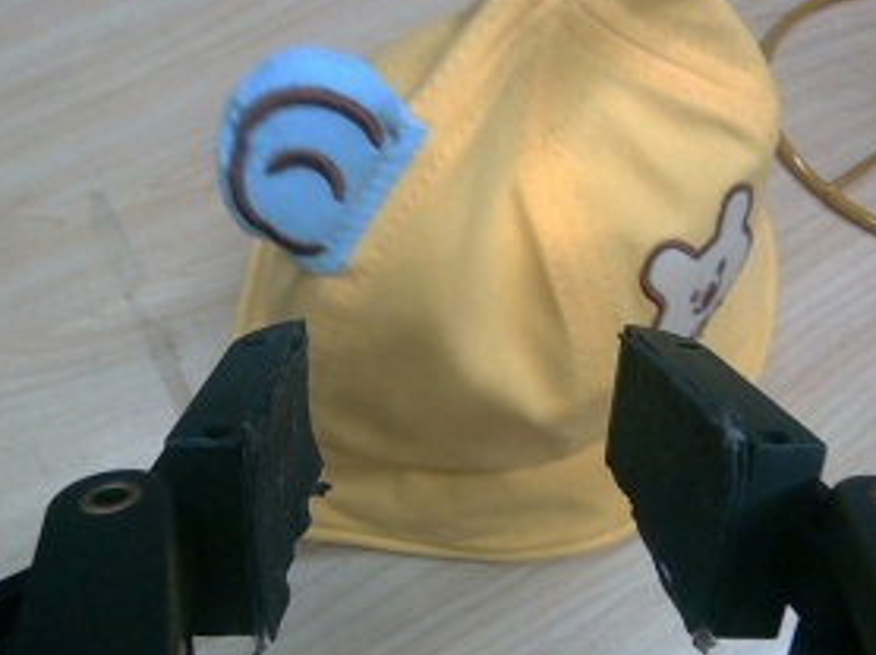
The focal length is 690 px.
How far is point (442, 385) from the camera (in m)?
0.165
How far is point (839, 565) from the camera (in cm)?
6.6
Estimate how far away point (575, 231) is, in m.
0.162
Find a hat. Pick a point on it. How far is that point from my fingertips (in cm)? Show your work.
Where the fingertips would meet: pixel (458, 401), depth ≈ 11.4 cm
Hat: pixel (553, 294), depth ≈ 16.1 cm
Forward = object depth - fingertip depth = 16.1 - 11.4 = 4.7 cm
Right of the fingertips ≈ 2.6 cm
Down from the fingertips ≈ -2.2 cm
Total distance = sqrt(forward^2 + right^2 + down^2) = sqrt(4.7^2 + 2.6^2 + (-2.2)^2) = 5.8 cm
